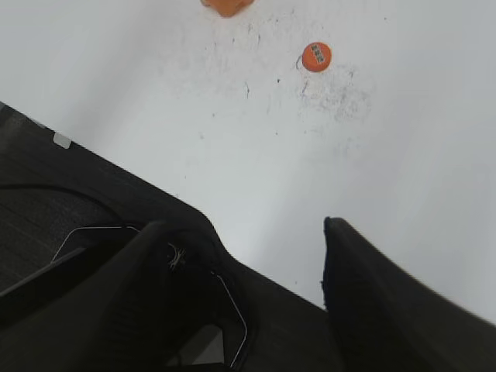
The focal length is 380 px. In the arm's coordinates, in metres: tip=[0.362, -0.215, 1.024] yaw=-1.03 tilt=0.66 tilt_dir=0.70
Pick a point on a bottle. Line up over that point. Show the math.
Bottle: pixel (228, 11)
Going straight down, the gripper lands at: (272, 256)
Gap right in the picture: about -0.041 m
Gap up in the picture: about 0.259 m
Picture right, in the arm's axes = (cos(yaw), sin(yaw)) = (cos(-1.03), sin(-1.03)) = (0.515, -0.857)
Picture up, in the arm's axes = (-sin(yaw), cos(yaw)) = (0.857, 0.515)
Move = gap right * picture right + gap up * picture up = -0.041 * (0.515, -0.857) + 0.259 * (0.857, 0.515) = (0.201, 0.169) m
New position = tip + move = (0.362, -0.215) + (0.201, 0.169) = (0.563, -0.046) m
Length of the move = sqrt(0.201^2 + 0.169^2) = 0.263 m
Lined up to begin with (within 0.02 m)? 0.263 >= 0.02, so no
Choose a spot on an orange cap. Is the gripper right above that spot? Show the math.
Orange cap: pixel (318, 54)
Going straight down, the gripper lands at: (272, 256)
Gap right in the picture: about 0.052 m
Gap up in the picture: about 0.202 m
Picture right, in the arm's axes = (cos(yaw), sin(yaw)) = (cos(-1.03), sin(-1.03)) = (0.515, -0.857)
Picture up, in the arm's axes = (-sin(yaw), cos(yaw)) = (0.857, 0.515)
Move = gap right * picture right + gap up * picture up = 0.052 * (0.515, -0.857) + 0.202 * (0.857, 0.515) = (0.200, 0.059) m
New position = tip + move = (0.362, -0.215) + (0.200, 0.059) = (0.562, -0.156) m
Length of the move = sqrt(0.200^2 + 0.059^2) = 0.209 m
Lined up (within 0.02 m)? 0.209 >= 0.02, so no
